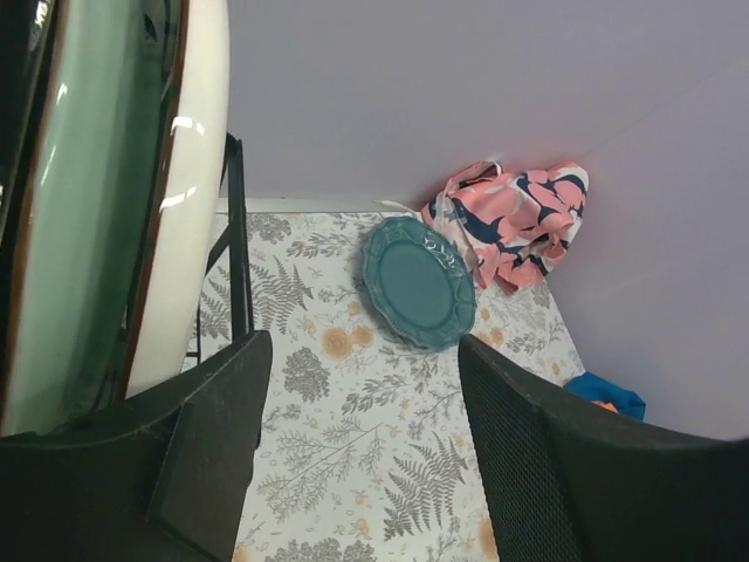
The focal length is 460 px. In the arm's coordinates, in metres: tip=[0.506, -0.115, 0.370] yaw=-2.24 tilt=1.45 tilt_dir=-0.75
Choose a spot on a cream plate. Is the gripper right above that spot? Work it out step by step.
Cream plate: pixel (193, 176)
Going straight down, the gripper lands at: (144, 477)
Offset right in the picture ≈ -0.064 m, ignoring height (the point only appears right of the landing spot because of the viewpoint)
Offset up in the picture ≈ 0.020 m
Picture right, in the arm's axes = (cos(yaw), sin(yaw)) = (cos(-2.24), sin(-2.24)) = (-0.620, -0.784)
Picture up, in the arm's axes = (-sin(yaw), cos(yaw)) = (0.784, -0.620)
Move = offset right × picture right + offset up × picture up = -0.064 × (-0.620, -0.784) + 0.020 × (0.784, -0.620) = (0.055, 0.038) m
Goal = tip + move = (0.506, -0.115) + (0.055, 0.038) = (0.561, -0.077) m
Length of the move = √(0.055² + 0.038²) = 0.067 m
Lined up (within 0.02 m)? 0.067 ≥ 0.02, so no
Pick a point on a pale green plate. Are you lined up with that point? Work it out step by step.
Pale green plate: pixel (83, 211)
Going straight down, the gripper lands at: (144, 477)
Offset right in the picture ≈ -0.084 m
Offset up in the picture ≈ 0.010 m
Picture right, in the arm's axes = (cos(yaw), sin(yaw)) = (cos(-2.24), sin(-2.24)) = (-0.620, -0.784)
Picture up, in the arm's axes = (-sin(yaw), cos(yaw)) = (0.784, -0.620)
Move = offset right × picture right + offset up × picture up = -0.084 × (-0.620, -0.784) + 0.010 × (0.784, -0.620) = (0.060, 0.060) m
Goal = tip + move = (0.506, -0.115) + (0.060, 0.060) = (0.566, -0.055) m
Length of the move = √(0.060² + 0.060²) = 0.085 m
Lined up (within 0.02 m)? 0.085 ≥ 0.02, so no
